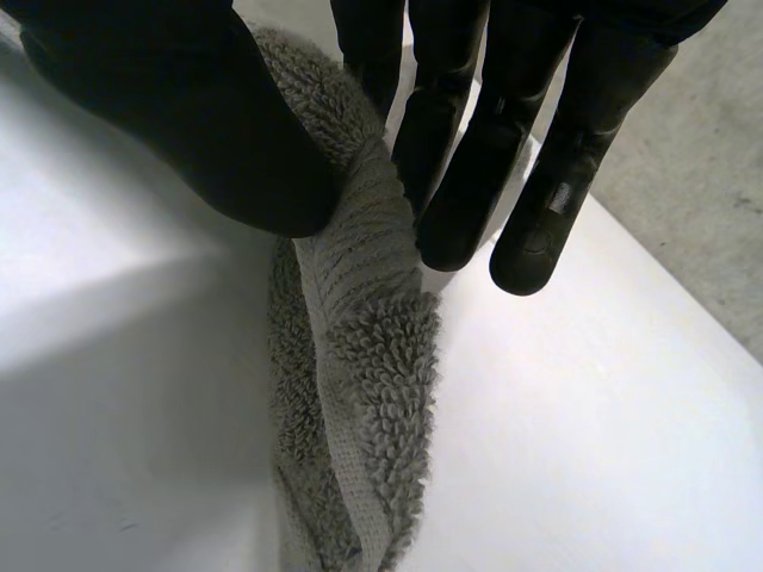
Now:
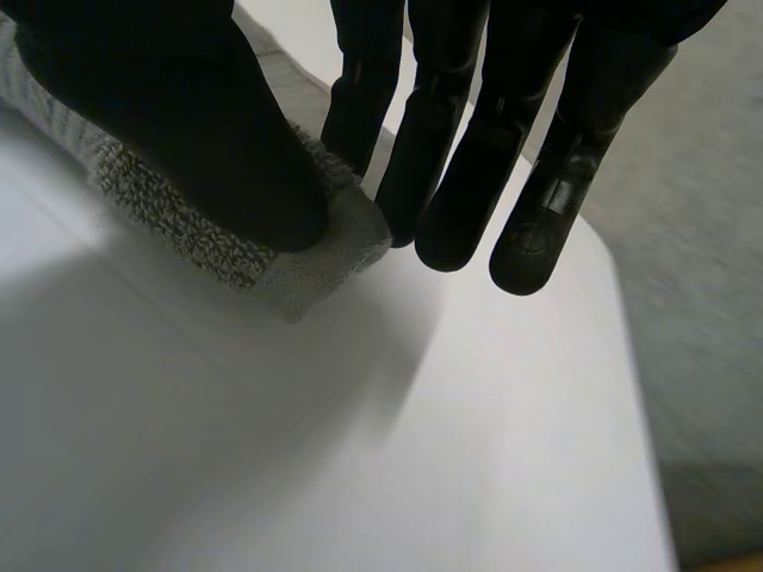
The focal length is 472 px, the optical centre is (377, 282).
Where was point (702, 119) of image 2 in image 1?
out of view
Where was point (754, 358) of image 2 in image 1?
out of view
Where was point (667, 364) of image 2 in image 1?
out of view
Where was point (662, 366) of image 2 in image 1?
out of view
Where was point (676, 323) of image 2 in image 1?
out of view
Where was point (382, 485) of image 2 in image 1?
out of view
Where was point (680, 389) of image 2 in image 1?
out of view
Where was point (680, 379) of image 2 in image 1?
out of view
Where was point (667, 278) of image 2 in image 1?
out of view
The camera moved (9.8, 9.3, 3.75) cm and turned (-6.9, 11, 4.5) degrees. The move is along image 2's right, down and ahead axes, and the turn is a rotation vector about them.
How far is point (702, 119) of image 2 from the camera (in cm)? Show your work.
Match in image 1: out of view, so can't triangulate
Depth by eye ≈ 52.0 cm
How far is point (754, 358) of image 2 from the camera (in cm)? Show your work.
Match in image 1: out of view, so can't triangulate
Depth by eye ≈ 61.6 cm
